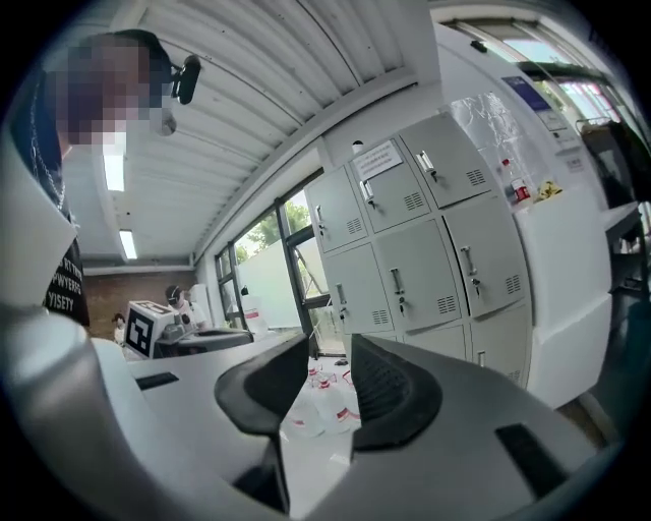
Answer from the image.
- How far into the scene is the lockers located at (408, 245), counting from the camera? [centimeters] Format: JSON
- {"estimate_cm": 59.5}
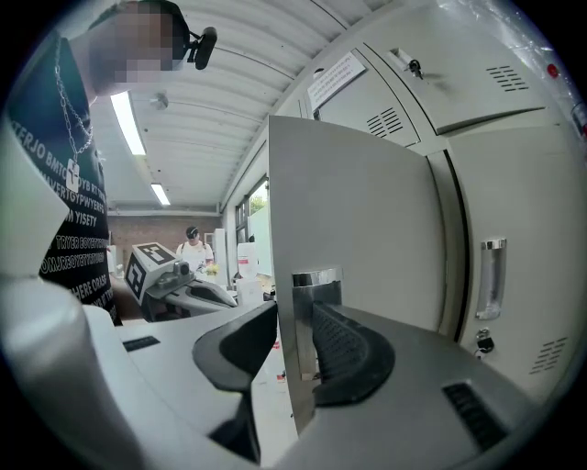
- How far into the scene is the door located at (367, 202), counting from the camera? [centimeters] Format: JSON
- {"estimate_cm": 11.6}
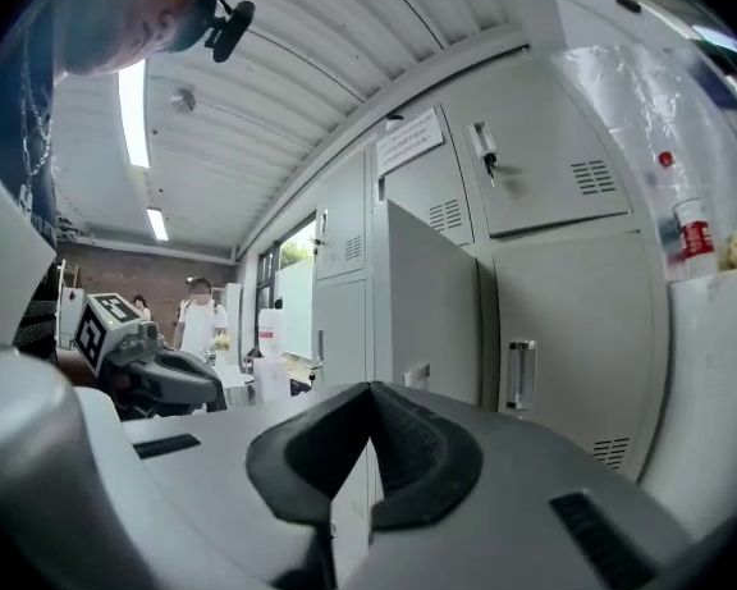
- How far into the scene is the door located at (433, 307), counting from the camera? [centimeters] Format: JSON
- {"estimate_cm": 19.1}
